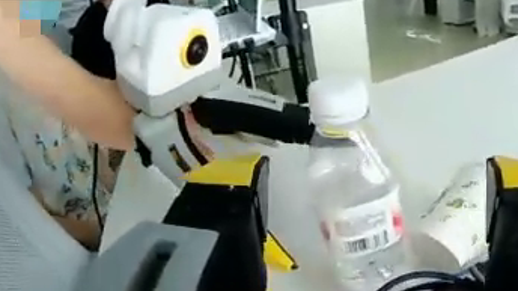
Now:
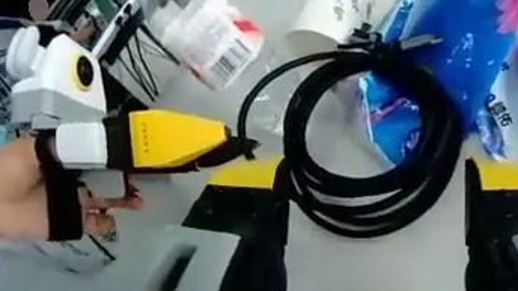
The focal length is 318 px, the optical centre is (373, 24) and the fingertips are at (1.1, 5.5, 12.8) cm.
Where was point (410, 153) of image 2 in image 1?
out of view
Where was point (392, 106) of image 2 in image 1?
out of view
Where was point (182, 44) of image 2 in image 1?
[336, 218]
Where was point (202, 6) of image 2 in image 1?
[376, 199]
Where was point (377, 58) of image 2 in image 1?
[480, 285]
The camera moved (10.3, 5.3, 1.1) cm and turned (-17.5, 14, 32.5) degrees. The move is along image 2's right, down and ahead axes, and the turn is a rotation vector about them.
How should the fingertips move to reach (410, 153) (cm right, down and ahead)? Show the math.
Match in image 1: out of view, so can't triangulate
Depth by eye ≈ 15.0 cm
Right of the camera ≈ 1.8 cm
Down from the camera ≈ 6.5 cm
Offset = (right, down, depth) − fingertips = (1.8, 6.5, 15.0) − (1.1, 5.5, 12.8) = (0.7, 1.0, 2.2) cm
Is that point where the fingertips would close? no
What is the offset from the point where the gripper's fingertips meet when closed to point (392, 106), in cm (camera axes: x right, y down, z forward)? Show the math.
Match in image 1: out of view, so can't triangulate
Depth by eye ≈ 17.0 cm
Right of the camera = (x − centre x) × depth / focal length = (392 − 373) × 17.0 / 318 = 1.0 cm
Down from the camera = (y − centre y) × depth / focal length = (106 − 24) × 17.0 / 318 = 4.4 cm
Offset = (right, down, depth) − fingertips = (1.0, 4.4, 17.0) − (1.1, 5.5, 12.8) = (-0.1, -1.1, 4.2) cm
Is that point where the fingertips would close? no
